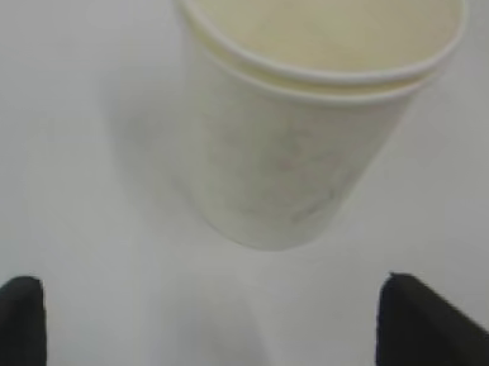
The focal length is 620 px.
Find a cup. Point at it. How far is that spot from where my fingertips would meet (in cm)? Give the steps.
Where the fingertips would meet: at (213, 322), depth ≈ 12.0 cm
Cup: at (323, 13), depth ≈ 19.7 cm
Ahead = object depth - fingertip depth = 19.7 - 12.0 = 7.7 cm
Right of the fingertips ≈ 3.6 cm
Down from the fingertips ≈ -7.7 cm
Distance = sqrt(ahead^2 + right^2 + down^2) = sqrt(7.7^2 + 3.6^2 + (-7.7)^2) = 11.5 cm
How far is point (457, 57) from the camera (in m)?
0.269
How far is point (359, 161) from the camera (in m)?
0.170
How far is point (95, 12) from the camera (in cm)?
27.0
